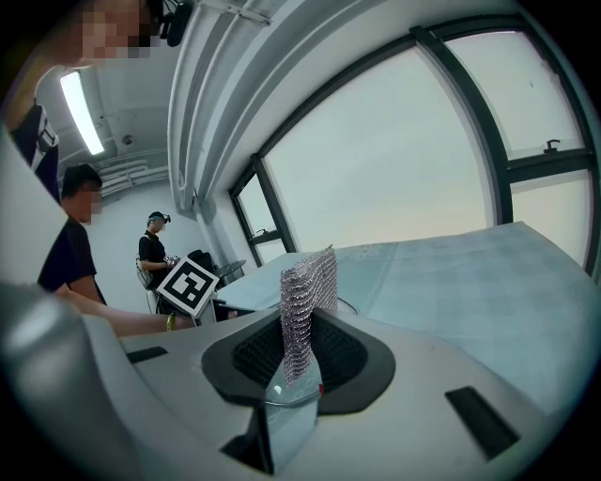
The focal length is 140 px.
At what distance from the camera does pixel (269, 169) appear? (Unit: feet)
4.6 ft
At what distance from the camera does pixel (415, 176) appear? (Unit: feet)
2.1 ft
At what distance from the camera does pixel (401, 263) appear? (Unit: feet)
1.3 ft
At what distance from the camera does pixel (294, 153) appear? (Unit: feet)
3.7 ft
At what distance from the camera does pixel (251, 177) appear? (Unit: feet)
5.3 ft
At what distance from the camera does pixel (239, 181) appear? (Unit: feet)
5.8 ft
